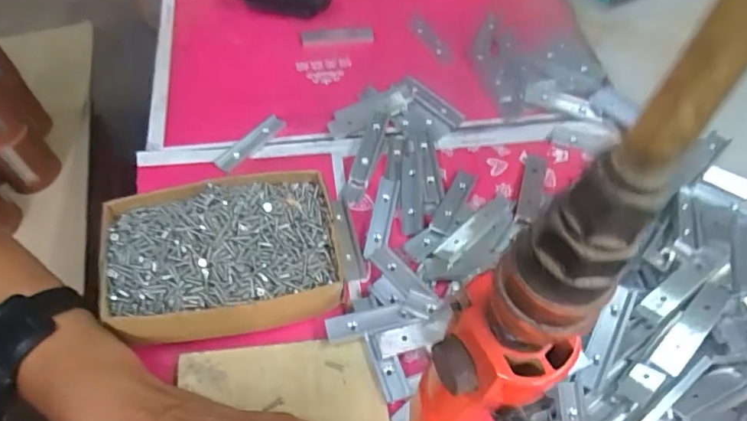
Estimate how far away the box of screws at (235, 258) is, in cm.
40.6
